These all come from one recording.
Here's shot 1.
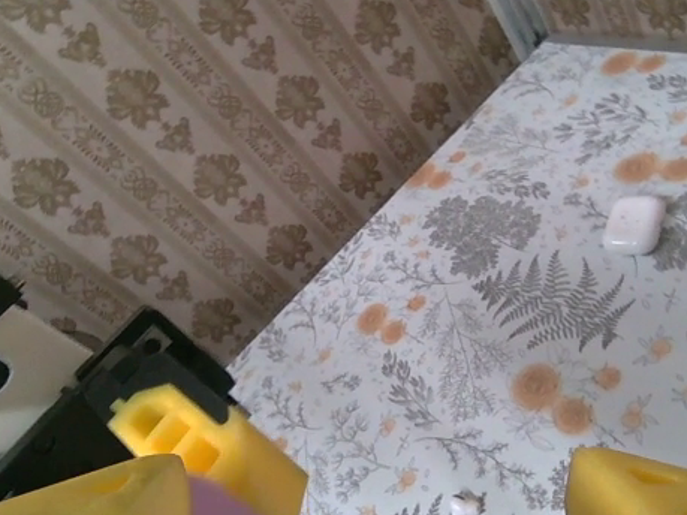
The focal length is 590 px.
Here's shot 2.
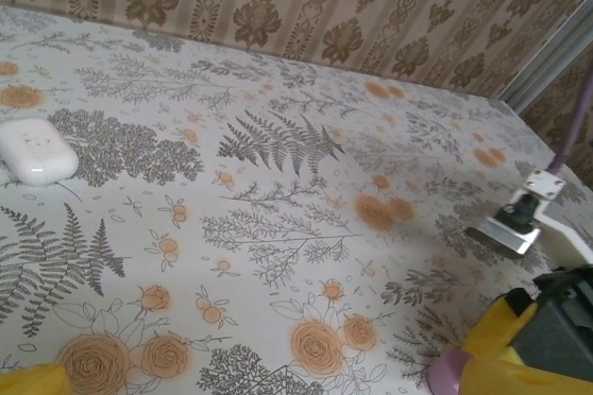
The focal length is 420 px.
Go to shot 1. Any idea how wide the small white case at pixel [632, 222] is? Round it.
Around 0.04 m

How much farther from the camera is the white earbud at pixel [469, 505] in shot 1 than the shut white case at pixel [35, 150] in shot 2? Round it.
0.14 m

